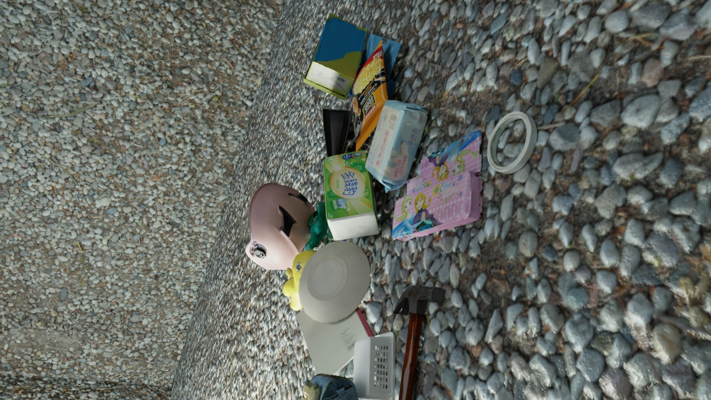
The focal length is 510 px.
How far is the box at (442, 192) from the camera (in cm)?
90.2
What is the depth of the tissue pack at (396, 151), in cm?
104.1
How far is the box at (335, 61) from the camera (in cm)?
133.5
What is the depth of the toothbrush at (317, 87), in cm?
139.1
